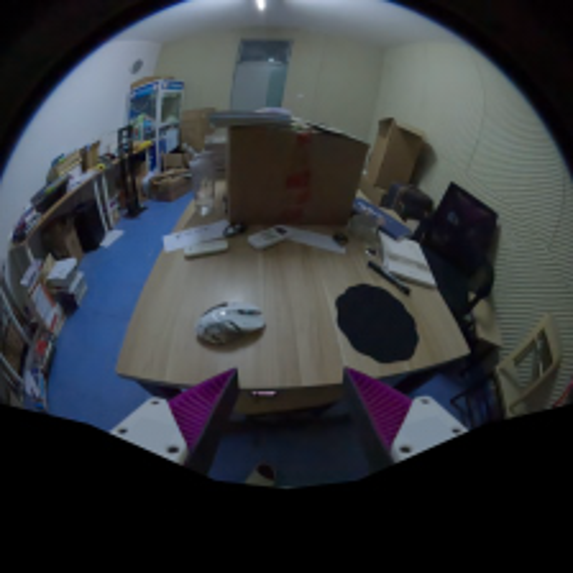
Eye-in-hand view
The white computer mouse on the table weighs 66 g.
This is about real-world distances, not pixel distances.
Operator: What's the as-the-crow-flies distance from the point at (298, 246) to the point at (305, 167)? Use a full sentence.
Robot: The distance from the point at (298, 246) to the point at (305, 167) is 23.5 cm.
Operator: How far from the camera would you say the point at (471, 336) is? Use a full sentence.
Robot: The camera depth at the point at (471, 336) is 112.9 cm.
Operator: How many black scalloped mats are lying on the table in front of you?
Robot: There is one black scalloped mat.
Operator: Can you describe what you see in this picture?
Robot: A cluttered room with a blue floor, where a wooden table in front of my gripper holds a computer mouse, a black scalloped mat, a large cardboard box and some papers.
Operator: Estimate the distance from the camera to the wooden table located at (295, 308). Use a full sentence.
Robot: From where the picture was taken, the wooden table located at (295, 308) is about 46.1 cm away.
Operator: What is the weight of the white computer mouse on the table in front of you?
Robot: 66 g
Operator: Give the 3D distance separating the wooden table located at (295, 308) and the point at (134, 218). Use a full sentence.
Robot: A string stretched from the wooden table located at (295, 308) to the point at (134, 218) would measure 253.3 cm.
